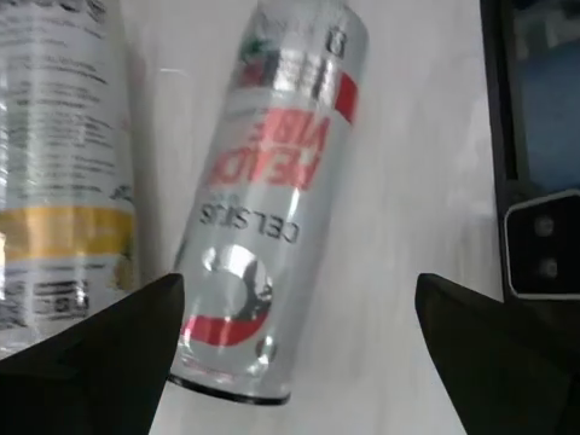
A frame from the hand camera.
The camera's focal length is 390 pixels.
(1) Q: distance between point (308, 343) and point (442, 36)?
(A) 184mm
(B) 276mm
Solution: (A) 184mm
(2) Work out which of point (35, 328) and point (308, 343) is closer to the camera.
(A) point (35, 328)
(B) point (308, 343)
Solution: (A) point (35, 328)
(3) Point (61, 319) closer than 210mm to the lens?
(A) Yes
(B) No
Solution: (A) Yes
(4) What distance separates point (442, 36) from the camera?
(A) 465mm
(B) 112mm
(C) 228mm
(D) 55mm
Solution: (C) 228mm
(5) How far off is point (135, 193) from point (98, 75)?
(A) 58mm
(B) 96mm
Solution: (A) 58mm
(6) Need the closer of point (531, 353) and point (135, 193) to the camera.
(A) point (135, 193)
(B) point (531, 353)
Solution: (B) point (531, 353)
